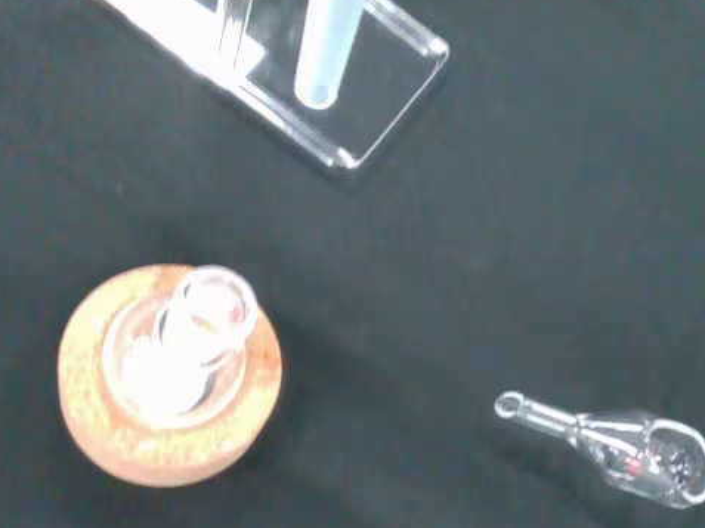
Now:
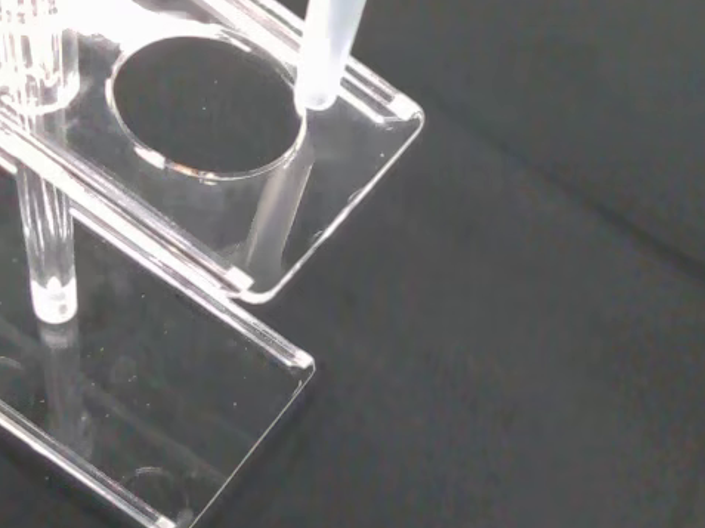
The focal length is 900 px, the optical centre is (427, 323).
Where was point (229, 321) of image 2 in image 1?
[374, 12]
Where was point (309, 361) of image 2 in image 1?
[444, 48]
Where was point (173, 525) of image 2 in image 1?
[346, 160]
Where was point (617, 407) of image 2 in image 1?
[693, 111]
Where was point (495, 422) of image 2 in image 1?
[594, 112]
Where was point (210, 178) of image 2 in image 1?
out of view
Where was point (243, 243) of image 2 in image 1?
out of view
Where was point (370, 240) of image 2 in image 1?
out of view
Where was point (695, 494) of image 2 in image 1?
out of view
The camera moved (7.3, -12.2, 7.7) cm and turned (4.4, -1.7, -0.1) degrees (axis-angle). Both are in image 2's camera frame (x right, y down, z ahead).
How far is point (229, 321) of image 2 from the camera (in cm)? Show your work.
Same point in image 1: (374, 12)
Lens distortion: small
Without the rotation = (374, 12) rotated by (-4.4, 1.7, 0.1) degrees = (402, 88)
Parallax in y = 88 − 321 = -233 px
Pixels from centre = 88 − 323 = -235 px
Depth = (focal length × move down − pixels from centre × move ahead) ÷ parallax = (900 × (-12.2) − (-235) × 7.7) ÷ (-233) = (-10980 − (-1809.5)) ÷ (-233) = -9170.5 ÷ (-233) = 39.4 cm
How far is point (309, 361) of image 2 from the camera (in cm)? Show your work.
Same point in image 1: (444, 48)
Lens distortion: small
Without the rotation = (444, 48) rotated by (-4.4, 1.7, 0.1) degrees = (471, 122)
Parallax in y = 122 − 361 = -239 px
Pixels from centre = 122 − 323 = -201 px
Depth = (focal length × move down − pixels from centre × move ahead) ÷ parallax = (900 × (-12.2) − (-201) × 7.7) ÷ (-239) = (-10980 − (-1547.7)) ÷ (-239) = -9432.3 ÷ (-239) = 39.5 cm
